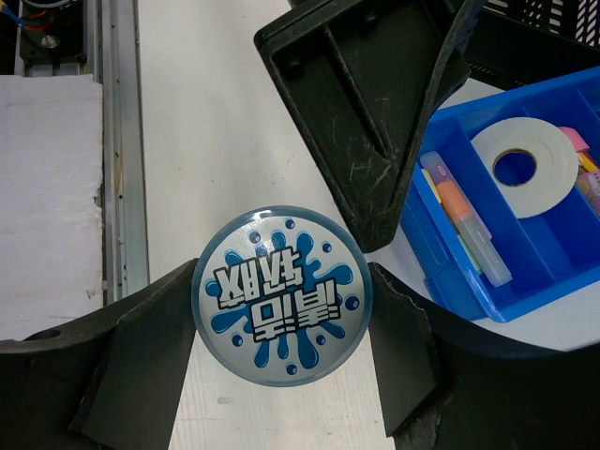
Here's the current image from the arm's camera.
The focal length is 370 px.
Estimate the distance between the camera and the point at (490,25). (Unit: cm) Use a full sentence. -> From where the picture was taken, the point at (490,25) is about 41.8 centimeters away.
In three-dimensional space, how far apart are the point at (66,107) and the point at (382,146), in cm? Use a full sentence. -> The Euclidean distance from the point at (66,107) to the point at (382,146) measures 41.9 centimeters.
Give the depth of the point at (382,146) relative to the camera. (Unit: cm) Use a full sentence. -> From the look of it, the point at (382,146) is 13.0 centimeters from the camera.
